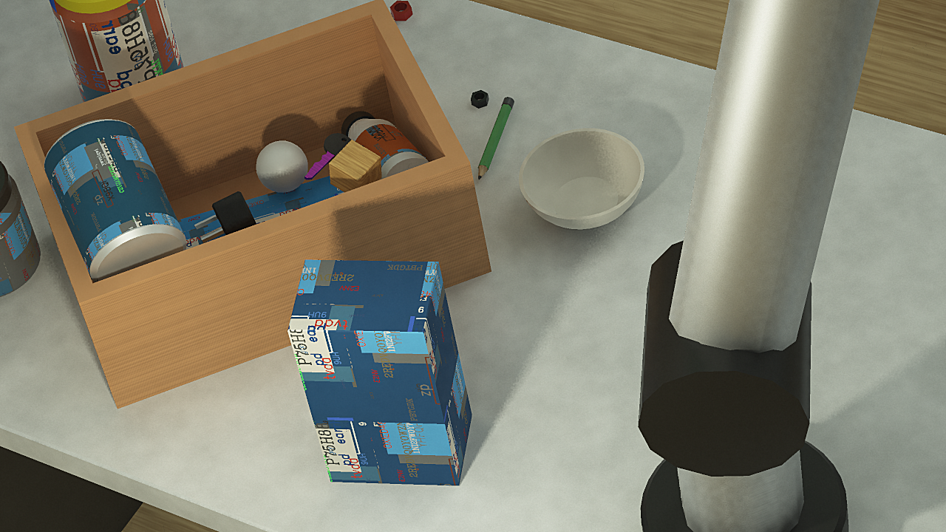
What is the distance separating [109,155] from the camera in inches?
80.98

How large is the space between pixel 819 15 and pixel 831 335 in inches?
22.29

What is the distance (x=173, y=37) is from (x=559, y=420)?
488 mm

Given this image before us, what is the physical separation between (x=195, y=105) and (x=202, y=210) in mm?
93

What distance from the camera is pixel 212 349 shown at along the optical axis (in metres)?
2.103

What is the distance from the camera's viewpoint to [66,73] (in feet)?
7.772

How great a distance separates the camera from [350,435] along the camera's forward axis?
1.991m

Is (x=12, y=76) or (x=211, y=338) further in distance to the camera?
(x=12, y=76)

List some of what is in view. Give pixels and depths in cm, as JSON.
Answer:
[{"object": "can", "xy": [111, 198], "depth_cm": 203.6}, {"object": "nut", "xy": [399, 7], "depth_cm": 236.2}]

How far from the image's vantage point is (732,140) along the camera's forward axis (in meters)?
1.626

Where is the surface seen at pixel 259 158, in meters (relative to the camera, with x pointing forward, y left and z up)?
(2.165, 0.163, 0.082)

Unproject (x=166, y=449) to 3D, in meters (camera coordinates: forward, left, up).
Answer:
(2.078, 0.225, -0.135)

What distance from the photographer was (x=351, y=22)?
2185mm

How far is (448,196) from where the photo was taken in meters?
2.080

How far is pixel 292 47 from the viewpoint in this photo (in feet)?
7.157

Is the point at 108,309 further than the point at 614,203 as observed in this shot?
No

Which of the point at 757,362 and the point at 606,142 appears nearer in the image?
the point at 757,362

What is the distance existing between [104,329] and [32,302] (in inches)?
6.54
